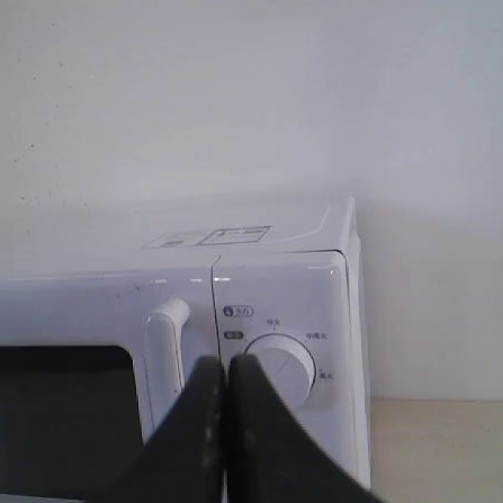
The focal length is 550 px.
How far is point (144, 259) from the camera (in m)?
0.39
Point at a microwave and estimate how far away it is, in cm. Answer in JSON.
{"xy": [36, 343], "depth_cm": 39.4}
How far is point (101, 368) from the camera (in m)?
0.39
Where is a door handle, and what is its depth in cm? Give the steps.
Location: (164, 323)
Edge pixels: (146, 360), (181, 363)
Span in pixels = sqrt((181 - 146)^2 + (363 - 360)^2) = 35 px
Actual span: about 2.2 cm
Distance from the camera = focal length * actual span / span in pixels = 550 * 2.2 / 35 = 34.6 cm
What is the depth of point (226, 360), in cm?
35.6
